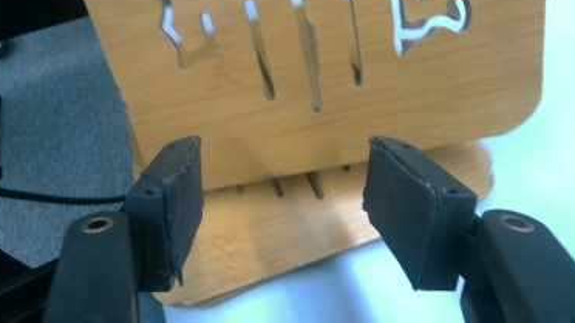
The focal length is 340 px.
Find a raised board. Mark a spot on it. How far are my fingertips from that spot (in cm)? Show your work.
Where the fingertips would meet: pixel (281, 158), depth ≈ 11.2 cm
Raised board: pixel (330, 37), depth ≈ 8.9 cm
Ahead = object depth - fingertip depth = 8.9 - 11.2 = -2.3 cm
Right of the fingertips ≈ 1.1 cm
Down from the fingertips ≈ -3.3 cm
Straight-line distance = √(ahead² + right² + down²) = √((-2.3)² + 1.1² + (-3.3)²) = 4.2 cm
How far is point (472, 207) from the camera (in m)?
0.081
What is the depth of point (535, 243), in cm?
7.1
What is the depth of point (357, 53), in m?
0.090
